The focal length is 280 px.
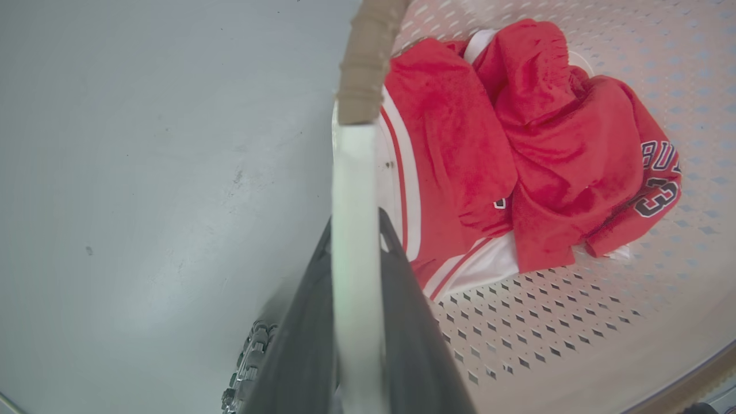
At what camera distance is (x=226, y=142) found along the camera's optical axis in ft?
1.347

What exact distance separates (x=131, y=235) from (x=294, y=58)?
355mm

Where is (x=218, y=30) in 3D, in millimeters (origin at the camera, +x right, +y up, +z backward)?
(-211, 240, -390)

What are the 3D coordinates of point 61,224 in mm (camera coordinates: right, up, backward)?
(-450, -38, -390)

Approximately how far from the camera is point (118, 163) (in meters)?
0.396

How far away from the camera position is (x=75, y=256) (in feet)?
1.290

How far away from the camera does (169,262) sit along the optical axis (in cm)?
40.8

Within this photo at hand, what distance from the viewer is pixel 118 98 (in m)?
0.383

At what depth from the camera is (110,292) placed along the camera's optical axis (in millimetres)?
399

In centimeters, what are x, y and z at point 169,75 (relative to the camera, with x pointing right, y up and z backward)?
(-28.0, 17.6, -38.8)

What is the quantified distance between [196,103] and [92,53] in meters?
0.153

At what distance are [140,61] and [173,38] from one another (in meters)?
0.057

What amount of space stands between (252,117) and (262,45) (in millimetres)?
104

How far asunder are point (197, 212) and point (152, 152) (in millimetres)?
108

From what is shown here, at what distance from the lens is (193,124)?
402 millimetres

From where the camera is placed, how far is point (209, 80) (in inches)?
15.66

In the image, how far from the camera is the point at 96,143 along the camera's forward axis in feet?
1.272

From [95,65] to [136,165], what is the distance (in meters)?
0.147
